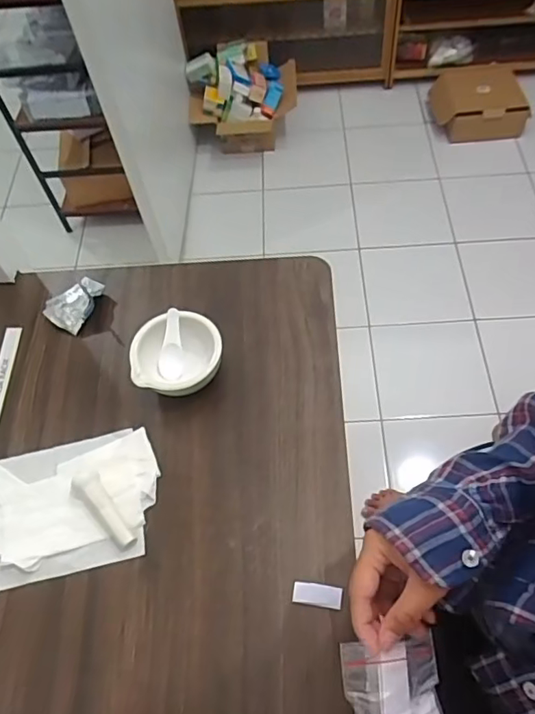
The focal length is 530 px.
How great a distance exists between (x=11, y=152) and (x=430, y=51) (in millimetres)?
1586

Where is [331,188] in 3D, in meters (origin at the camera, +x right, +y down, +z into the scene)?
(0.229, -0.592, 1.918)

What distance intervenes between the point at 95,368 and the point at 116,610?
277 millimetres

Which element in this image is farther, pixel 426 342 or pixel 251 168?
pixel 251 168

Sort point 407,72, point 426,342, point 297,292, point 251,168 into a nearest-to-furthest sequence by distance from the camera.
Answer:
point 297,292 < point 426,342 < point 251,168 < point 407,72

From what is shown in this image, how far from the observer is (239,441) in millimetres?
575

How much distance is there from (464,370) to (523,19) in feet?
4.563

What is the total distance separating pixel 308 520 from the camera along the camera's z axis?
525mm

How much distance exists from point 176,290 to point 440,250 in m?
1.258

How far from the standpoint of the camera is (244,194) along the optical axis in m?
1.914

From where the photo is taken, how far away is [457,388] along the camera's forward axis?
5.272ft

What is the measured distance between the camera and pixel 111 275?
728 mm

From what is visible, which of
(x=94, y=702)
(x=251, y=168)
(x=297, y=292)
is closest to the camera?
(x=94, y=702)

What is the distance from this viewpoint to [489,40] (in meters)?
2.081

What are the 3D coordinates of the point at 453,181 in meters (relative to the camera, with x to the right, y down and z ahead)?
(0.642, -0.597, 1.842)

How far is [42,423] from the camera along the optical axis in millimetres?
617

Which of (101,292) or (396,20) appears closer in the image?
(101,292)

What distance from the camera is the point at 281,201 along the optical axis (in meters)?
1.924

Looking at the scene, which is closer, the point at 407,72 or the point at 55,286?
the point at 55,286

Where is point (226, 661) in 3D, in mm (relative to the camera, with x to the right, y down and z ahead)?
(-37, 274, 464)

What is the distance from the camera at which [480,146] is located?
1.913m

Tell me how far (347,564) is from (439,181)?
1.645 meters

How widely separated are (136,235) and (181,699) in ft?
5.196
